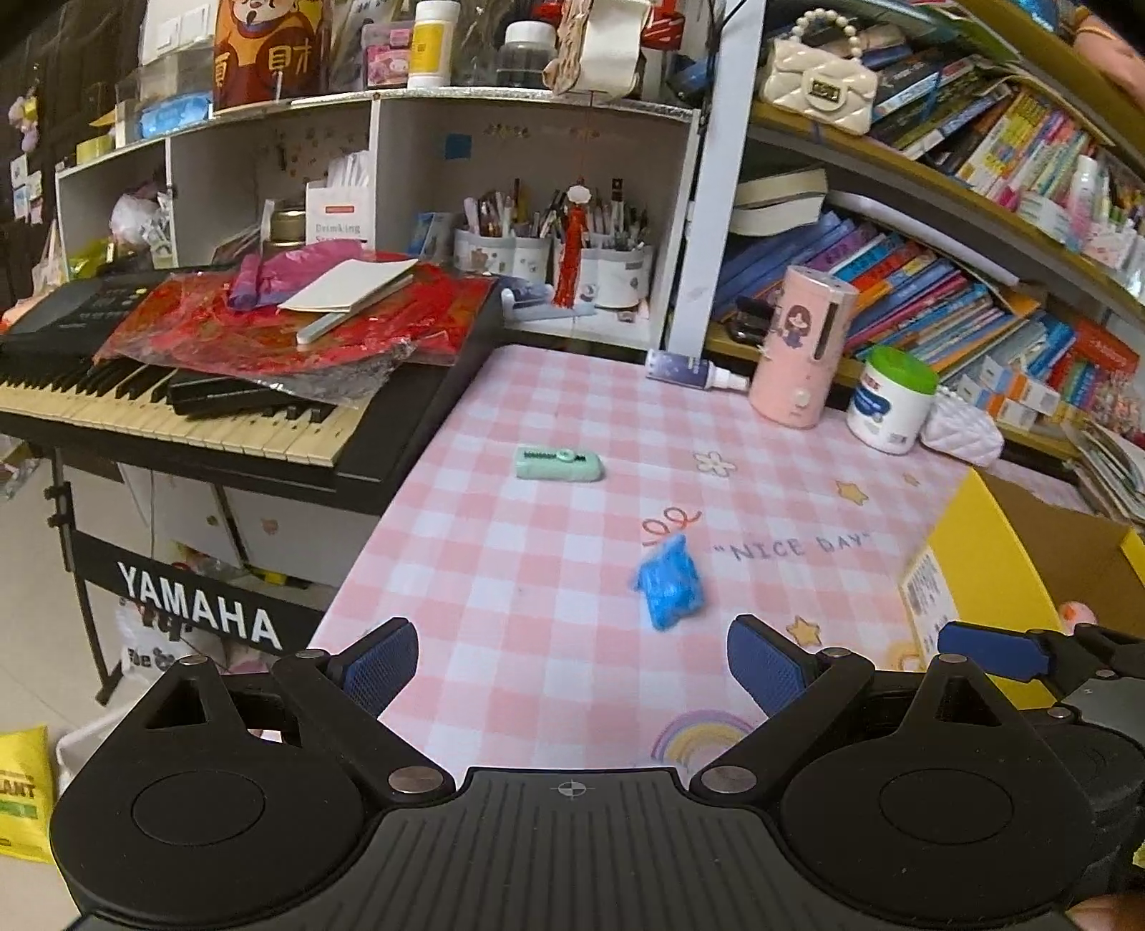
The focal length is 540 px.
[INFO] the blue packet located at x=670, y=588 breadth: 39 mm
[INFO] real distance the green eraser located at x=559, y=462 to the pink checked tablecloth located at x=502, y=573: 115 mm
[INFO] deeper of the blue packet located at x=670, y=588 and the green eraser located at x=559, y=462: The green eraser
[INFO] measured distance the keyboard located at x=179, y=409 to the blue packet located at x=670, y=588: 446 mm
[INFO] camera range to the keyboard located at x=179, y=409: 387 mm
